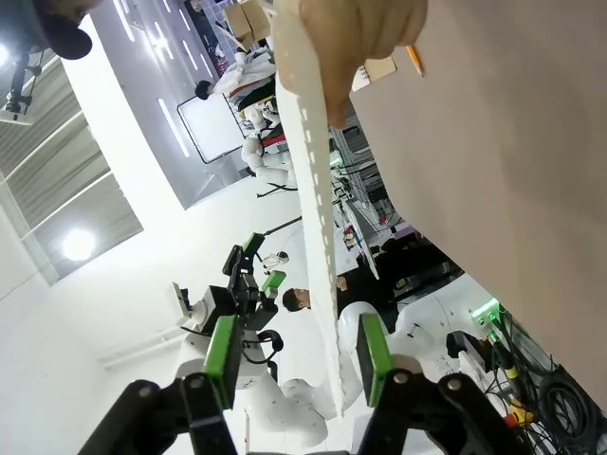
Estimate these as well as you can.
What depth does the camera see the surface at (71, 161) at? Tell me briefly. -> The depth is 3.54 m.
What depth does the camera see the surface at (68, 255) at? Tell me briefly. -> The depth is 3.93 m.
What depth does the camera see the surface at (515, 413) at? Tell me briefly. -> The depth is 0.71 m.
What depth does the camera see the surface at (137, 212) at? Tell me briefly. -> The depth is 3.88 m.
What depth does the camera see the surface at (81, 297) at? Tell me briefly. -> The depth is 3.98 m.
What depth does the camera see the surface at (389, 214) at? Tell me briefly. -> The depth is 2.89 m.
